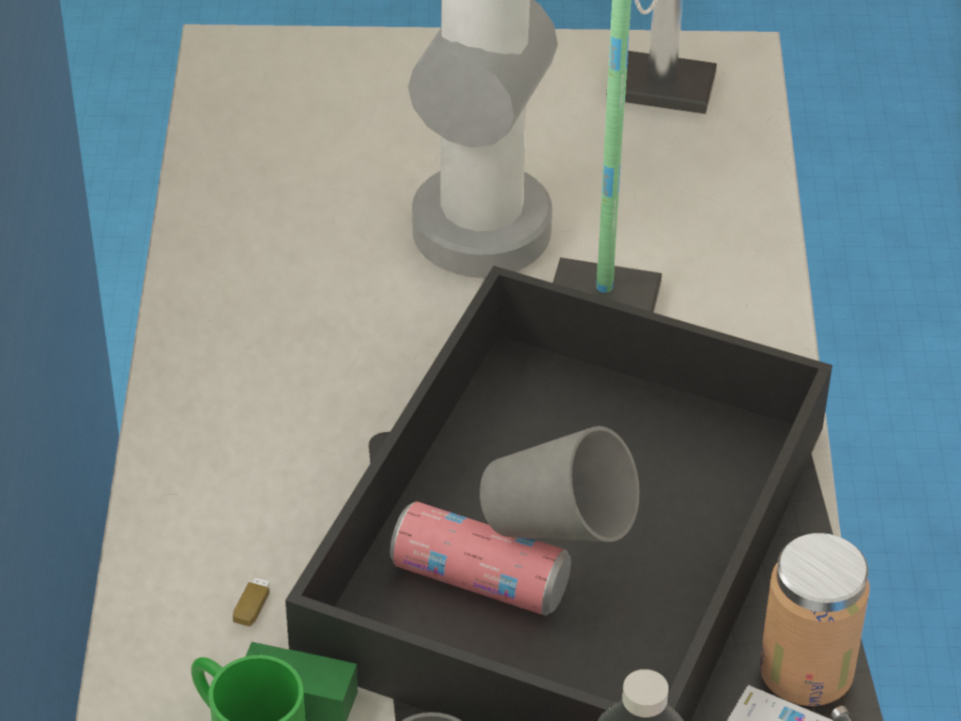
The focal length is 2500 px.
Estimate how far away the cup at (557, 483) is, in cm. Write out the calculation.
True size ≈ 12.0 cm
Edges: (480, 483), (638, 483)
Size in pixels = 638 - 480 = 158 px
Depth = focal length * true size / size in pixels = 2500 * 12.0 / 158 = 189.9 cm
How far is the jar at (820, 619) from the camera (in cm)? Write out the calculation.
True size ≈ 7.0 cm
Edges: (767, 612), (863, 626)
Size in pixels = sqrt((863 - 767)^2 + (626 - 612)^2) = 97 px
Depth = focal length * true size / size in pixels = 2500 * 7.0 / 97 = 180.4 cm
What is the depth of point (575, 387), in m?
2.115
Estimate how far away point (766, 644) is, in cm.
186.7
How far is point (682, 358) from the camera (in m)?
2.086
